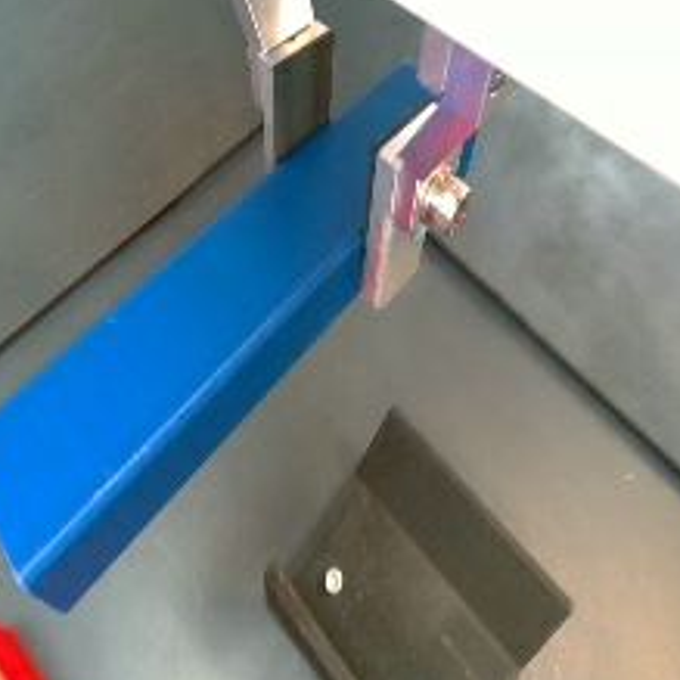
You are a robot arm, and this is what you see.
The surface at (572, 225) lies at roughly 0.34 meters from the camera.
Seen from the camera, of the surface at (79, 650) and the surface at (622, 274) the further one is the surface at (622, 274).
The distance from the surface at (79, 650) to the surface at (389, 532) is 0.18 meters.
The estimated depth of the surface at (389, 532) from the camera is 0.29 meters.
